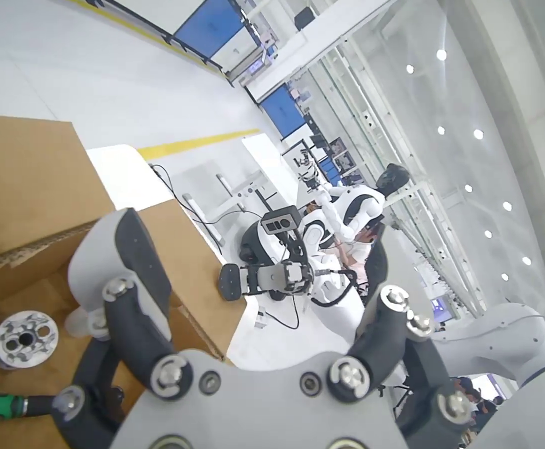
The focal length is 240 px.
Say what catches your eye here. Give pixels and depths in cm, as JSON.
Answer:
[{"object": "spool", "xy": [25, 339], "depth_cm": 22.5}]

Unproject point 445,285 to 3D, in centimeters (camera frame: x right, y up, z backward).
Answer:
(440.8, -155.9, -621.9)

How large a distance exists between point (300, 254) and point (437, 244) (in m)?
7.475

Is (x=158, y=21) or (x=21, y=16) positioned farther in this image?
(x=158, y=21)

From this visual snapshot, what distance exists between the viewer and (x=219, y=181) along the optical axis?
2491mm

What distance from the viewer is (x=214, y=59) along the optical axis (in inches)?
166.07

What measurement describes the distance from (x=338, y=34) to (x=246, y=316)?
5.915 m

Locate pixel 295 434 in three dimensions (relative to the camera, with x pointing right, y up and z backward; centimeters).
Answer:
(0.5, -4.5, -5.0)

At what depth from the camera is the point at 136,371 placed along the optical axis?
64 millimetres

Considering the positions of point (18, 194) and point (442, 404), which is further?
point (18, 194)

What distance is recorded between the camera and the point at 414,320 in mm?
82

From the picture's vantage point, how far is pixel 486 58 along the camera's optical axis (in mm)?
4070

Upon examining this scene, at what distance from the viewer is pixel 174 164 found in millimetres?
1975

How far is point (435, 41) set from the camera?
4.805m

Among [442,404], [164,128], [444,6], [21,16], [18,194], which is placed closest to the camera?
[442,404]

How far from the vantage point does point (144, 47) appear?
98.11 inches

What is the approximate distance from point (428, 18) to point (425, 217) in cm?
465.5

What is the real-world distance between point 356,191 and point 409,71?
570.9 centimetres
